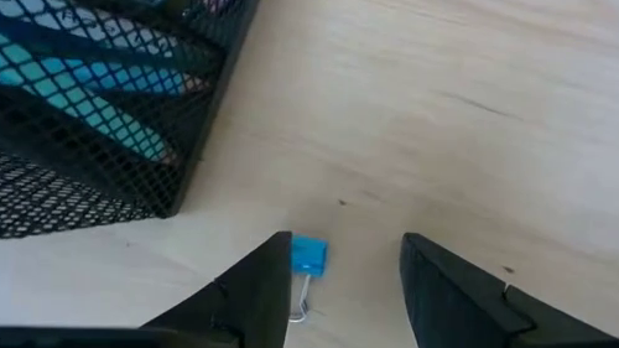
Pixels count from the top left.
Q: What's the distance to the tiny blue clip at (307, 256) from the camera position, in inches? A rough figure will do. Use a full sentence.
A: From the viewpoint of this photo, the tiny blue clip at (307, 256) is 4in away.
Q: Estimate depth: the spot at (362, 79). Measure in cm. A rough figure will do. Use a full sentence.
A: The distance between the lens and the spot at (362, 79) is 11cm.
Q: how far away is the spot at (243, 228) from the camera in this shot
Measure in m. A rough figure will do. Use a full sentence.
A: The spot at (243, 228) has a depth from the camera of 0.12m.
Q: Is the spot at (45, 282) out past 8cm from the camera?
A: yep
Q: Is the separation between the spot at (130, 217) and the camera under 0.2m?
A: yep
